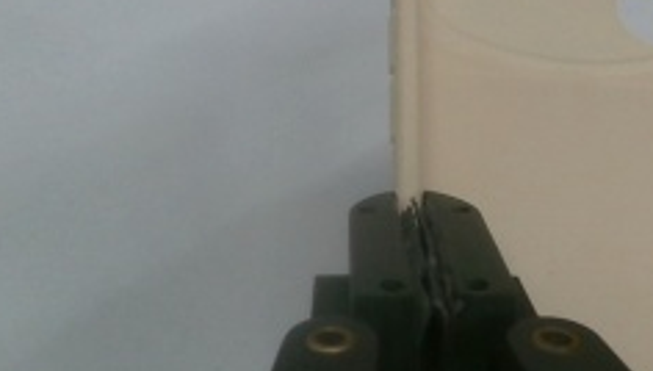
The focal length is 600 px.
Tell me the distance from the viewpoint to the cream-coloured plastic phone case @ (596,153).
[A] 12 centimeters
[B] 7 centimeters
[A]
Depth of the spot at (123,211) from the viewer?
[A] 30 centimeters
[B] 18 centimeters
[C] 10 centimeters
[B]
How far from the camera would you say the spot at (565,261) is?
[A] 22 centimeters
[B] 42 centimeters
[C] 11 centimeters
[C]
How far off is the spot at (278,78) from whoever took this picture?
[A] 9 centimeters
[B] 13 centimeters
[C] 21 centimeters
[C]
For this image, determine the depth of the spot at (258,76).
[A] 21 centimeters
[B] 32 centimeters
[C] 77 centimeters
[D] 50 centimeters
[A]
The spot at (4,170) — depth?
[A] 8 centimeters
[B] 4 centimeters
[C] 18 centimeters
[C]
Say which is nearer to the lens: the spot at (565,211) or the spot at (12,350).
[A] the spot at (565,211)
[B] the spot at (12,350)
[A]
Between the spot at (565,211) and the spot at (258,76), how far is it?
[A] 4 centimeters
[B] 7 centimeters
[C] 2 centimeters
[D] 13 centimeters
[D]
